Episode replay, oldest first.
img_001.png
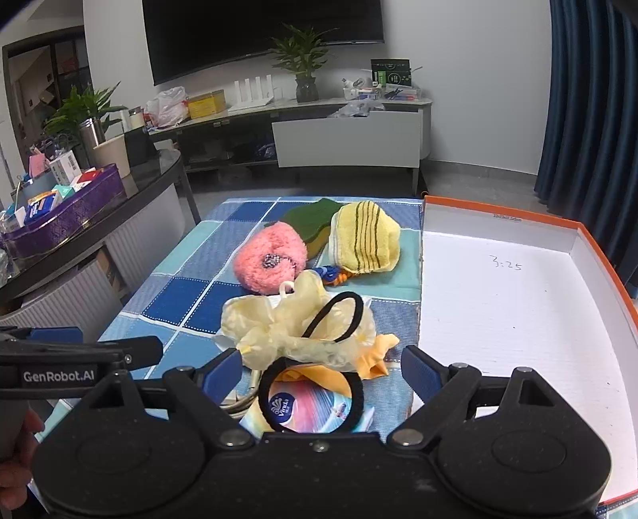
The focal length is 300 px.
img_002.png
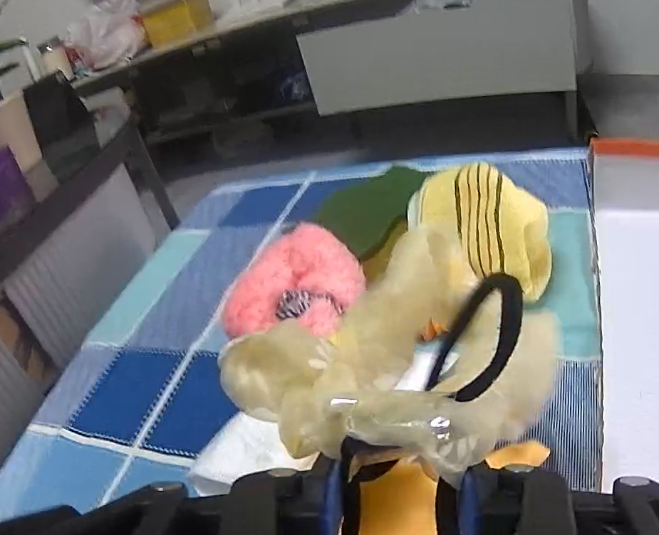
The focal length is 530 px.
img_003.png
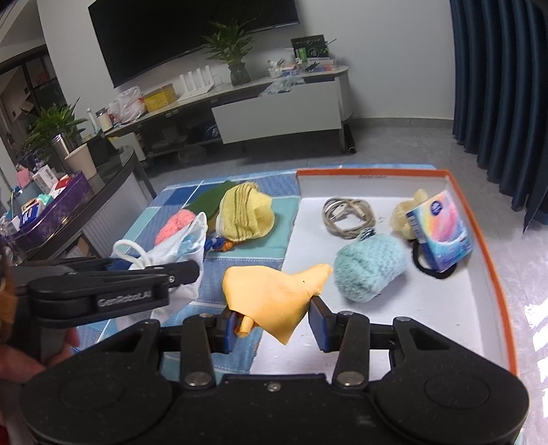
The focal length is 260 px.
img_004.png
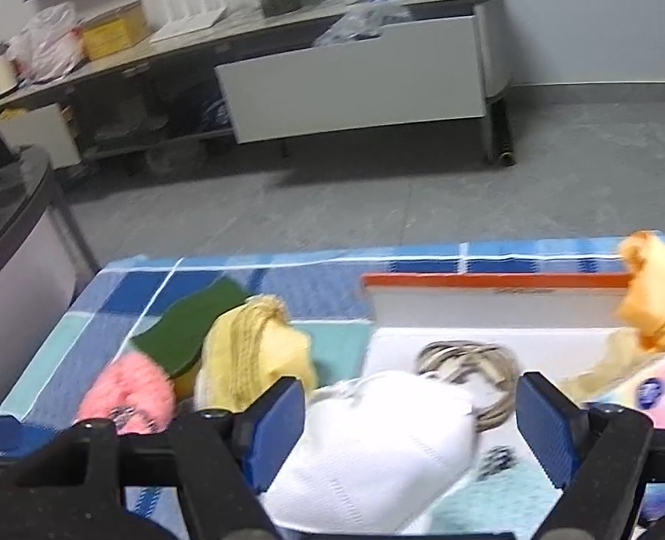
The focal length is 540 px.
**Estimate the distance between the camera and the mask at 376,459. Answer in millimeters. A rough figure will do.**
264

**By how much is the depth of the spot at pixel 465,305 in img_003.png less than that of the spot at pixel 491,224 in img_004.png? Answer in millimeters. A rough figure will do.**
912

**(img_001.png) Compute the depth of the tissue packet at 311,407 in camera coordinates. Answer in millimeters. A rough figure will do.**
179

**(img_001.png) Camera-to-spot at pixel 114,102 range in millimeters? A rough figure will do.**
1479

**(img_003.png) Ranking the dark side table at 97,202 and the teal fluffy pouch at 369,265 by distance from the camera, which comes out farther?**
dark side table

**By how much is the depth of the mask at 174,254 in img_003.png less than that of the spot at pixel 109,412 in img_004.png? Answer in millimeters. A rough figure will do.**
154

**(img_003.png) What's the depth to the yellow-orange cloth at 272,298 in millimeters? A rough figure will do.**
120

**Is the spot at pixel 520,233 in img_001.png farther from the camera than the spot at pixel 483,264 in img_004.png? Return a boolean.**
False

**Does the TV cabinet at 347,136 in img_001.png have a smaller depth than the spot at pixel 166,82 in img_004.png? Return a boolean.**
True

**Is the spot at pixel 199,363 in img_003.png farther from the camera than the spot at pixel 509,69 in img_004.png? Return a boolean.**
False

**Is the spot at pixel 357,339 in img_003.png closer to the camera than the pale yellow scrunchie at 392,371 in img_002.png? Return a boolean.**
True

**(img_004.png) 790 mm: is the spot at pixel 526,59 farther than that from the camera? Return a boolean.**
True

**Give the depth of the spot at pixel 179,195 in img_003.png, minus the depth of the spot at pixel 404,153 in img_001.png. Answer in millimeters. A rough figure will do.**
-541

